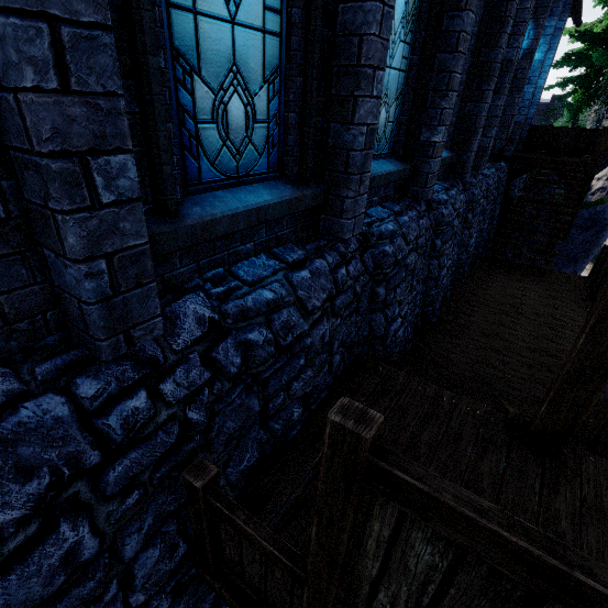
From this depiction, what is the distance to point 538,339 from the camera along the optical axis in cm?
806

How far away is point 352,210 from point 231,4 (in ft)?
7.11

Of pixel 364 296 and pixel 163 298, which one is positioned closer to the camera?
pixel 163 298

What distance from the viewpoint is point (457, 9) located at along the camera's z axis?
17.4ft

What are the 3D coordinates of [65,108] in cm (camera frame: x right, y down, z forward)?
(-102, -84, 152)

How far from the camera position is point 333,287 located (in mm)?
4063

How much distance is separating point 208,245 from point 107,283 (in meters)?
1.21

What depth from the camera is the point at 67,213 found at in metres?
1.64

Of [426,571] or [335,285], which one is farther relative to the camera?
[335,285]

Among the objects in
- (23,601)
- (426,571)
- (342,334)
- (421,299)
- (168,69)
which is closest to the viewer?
(426,571)

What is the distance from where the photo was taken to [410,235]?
19.3ft

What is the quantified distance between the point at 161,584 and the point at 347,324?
3.27 meters

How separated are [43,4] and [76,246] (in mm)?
939

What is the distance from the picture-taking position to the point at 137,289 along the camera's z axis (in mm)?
2076

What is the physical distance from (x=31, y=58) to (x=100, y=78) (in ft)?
0.88

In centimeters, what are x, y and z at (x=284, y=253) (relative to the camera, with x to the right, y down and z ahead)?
(-22, -54, 382)

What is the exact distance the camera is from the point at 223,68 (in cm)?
271

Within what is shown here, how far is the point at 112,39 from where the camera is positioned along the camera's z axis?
1591mm

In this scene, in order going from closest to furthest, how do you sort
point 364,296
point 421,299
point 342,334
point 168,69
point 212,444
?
1. point 168,69
2. point 212,444
3. point 342,334
4. point 364,296
5. point 421,299

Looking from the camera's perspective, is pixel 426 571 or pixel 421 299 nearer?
pixel 426 571

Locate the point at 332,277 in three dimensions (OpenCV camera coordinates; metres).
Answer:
(0.33, -0.30, 4.14)

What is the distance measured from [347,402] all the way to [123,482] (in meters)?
1.67

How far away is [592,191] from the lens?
3100 cm
